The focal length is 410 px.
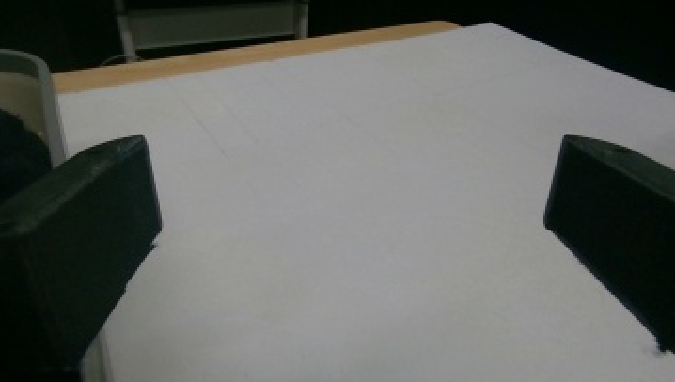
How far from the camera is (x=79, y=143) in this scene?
12.10 inches

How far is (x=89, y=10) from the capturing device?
136.6 cm

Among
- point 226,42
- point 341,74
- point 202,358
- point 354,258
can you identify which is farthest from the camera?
point 226,42

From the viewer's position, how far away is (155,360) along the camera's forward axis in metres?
0.186

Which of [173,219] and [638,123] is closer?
[173,219]

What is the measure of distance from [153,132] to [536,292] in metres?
0.301

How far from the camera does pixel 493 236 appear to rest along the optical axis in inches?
10.68

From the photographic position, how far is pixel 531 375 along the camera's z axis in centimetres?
19.9

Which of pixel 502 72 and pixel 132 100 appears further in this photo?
pixel 502 72

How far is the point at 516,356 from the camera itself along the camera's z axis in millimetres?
205

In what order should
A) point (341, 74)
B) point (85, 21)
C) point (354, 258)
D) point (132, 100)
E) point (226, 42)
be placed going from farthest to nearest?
1. point (226, 42)
2. point (85, 21)
3. point (341, 74)
4. point (132, 100)
5. point (354, 258)

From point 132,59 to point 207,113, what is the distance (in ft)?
4.621

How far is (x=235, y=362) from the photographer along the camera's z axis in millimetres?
189

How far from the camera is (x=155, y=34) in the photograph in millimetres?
1556

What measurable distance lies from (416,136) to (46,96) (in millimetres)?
272

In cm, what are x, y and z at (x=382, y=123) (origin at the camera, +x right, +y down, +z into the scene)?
(4.1, -6.3, 37.5)

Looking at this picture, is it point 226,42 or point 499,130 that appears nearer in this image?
point 499,130

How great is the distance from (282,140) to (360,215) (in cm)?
10.5

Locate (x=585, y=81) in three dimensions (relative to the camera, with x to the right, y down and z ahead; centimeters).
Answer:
(31.5, -13.9, 51.4)

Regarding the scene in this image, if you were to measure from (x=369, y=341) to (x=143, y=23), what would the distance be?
1662 millimetres

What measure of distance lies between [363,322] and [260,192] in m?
0.119

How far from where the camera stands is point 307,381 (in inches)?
7.33

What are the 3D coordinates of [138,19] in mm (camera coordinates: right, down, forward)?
(-747, -640, 1489)
